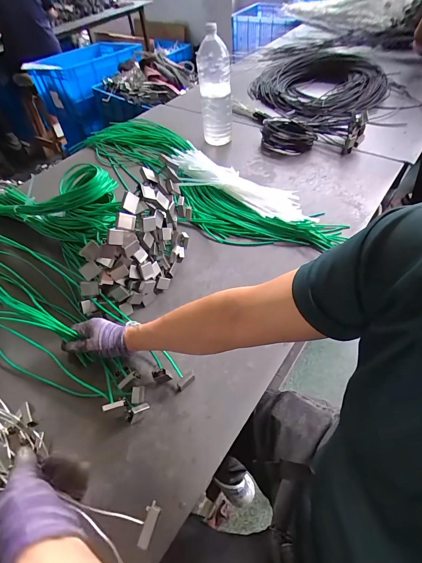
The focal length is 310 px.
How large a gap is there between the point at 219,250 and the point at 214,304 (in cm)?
32.1

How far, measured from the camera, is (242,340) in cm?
42.0

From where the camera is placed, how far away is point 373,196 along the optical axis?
2.660 ft

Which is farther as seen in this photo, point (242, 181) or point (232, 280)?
point (242, 181)

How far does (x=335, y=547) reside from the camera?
31.7 centimetres

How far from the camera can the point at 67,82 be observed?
154.3 centimetres

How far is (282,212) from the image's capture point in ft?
2.537

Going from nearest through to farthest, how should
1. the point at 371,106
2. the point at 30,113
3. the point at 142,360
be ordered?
the point at 142,360, the point at 371,106, the point at 30,113

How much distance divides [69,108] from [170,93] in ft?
2.126

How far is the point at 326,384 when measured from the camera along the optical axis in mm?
1182

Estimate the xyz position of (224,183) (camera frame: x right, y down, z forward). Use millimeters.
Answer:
(37, -276, 858)

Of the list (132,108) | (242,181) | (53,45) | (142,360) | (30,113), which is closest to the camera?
(142,360)

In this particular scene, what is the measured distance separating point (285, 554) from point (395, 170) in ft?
3.036

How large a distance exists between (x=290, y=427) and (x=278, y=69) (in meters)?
1.352

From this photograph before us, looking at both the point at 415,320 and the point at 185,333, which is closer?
the point at 415,320

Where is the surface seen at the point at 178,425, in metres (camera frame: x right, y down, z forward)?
(-0.054, 0.240, 0.509)

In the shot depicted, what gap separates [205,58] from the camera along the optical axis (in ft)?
2.886

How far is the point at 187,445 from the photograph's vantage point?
47.2 centimetres

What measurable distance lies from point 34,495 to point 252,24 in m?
2.606

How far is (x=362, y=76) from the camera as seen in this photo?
1.154 m

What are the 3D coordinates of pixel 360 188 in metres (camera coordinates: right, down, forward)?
(0.404, -0.252, 0.831)

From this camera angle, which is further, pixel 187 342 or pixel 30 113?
pixel 30 113

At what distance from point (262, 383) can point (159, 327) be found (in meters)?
0.208
